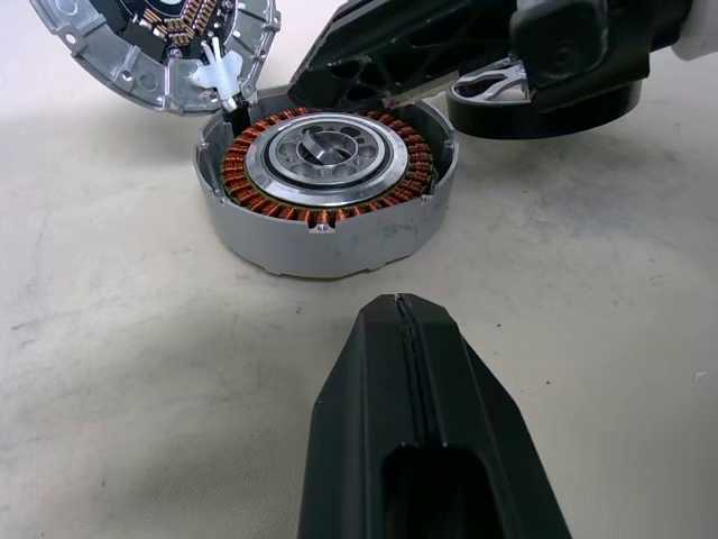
Checking: how far is the motor housing at [325, 185] from my camera right now, in centimeters? Use a full sentence.
The distance between the lens and the motor housing at [325, 185] is 14.8 cm.

Who's closer to the camera, point [406, 219] or point [92, 454]? Use a full sentence.
Measured from the camera, the closer of point [406, 219] and point [92, 454] is point [92, 454].

Depth of point [587, 384] from the viewer, in centimeters? Use a full sentence.
Point [587, 384] appears at a camera distance of 12.4 cm.

Say which is more distant from the camera: point [111, 439] or point [533, 194]. Use a full sentence.
Of the pair point [111, 439] and point [533, 194], the one farther out is point [533, 194].

Point [404, 240] — depth, in centimeters? Use a full sentence.
Along the camera's viewing axis, point [404, 240] is 14.5 cm out.

Guess how far point [284, 467] is from the lens. I need it in centimeters. Use a full sentence.
Point [284, 467] is at a depth of 10.9 cm.

